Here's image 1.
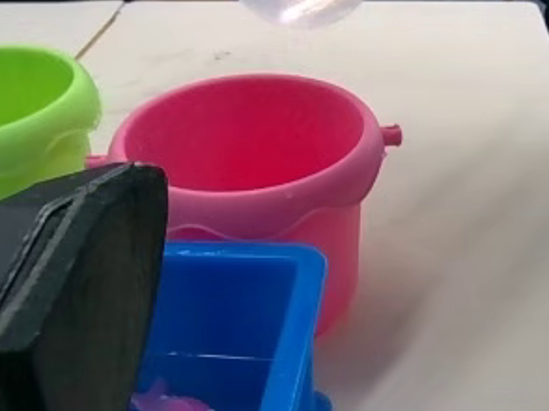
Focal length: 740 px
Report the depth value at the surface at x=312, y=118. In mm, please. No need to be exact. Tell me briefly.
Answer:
I'd estimate 343mm.
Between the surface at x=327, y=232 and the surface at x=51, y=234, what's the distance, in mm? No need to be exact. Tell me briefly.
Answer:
Just about 217mm.
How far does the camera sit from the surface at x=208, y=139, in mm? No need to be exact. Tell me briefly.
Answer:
The camera is 356mm from the surface at x=208, y=139.
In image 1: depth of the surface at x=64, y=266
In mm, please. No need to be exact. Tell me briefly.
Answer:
Approximately 68mm.
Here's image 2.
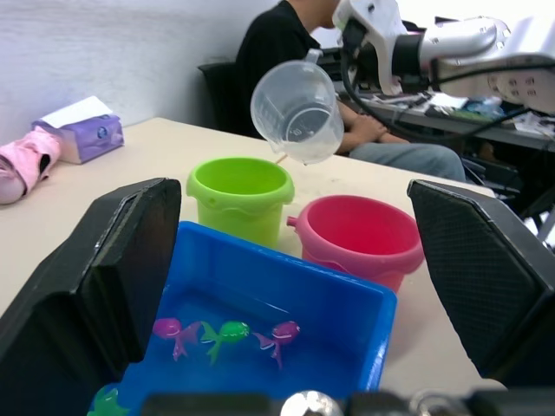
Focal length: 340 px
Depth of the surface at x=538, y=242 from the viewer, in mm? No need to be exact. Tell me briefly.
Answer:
The camera is 63mm from the surface at x=538, y=242.
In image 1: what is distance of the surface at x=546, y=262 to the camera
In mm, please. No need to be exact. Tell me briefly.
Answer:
355mm or so.
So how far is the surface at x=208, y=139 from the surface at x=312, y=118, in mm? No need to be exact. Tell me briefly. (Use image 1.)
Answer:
Straight line: 51mm.
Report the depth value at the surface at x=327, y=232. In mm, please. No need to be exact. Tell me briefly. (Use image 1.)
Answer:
285mm or so.
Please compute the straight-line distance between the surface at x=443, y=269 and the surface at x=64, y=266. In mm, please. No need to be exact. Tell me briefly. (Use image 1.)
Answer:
Best guess: 310mm.
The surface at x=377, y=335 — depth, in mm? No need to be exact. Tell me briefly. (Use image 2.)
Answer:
214mm.
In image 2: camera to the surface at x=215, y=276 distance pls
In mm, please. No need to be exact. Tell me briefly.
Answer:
Close to 305mm.
